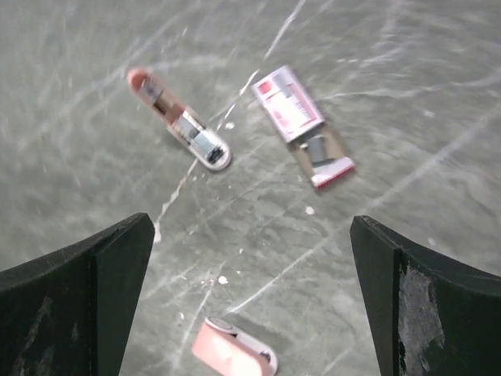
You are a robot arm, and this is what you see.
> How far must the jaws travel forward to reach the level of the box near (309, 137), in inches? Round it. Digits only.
6
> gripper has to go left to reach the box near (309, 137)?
No.
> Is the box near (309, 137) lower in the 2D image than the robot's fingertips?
No.
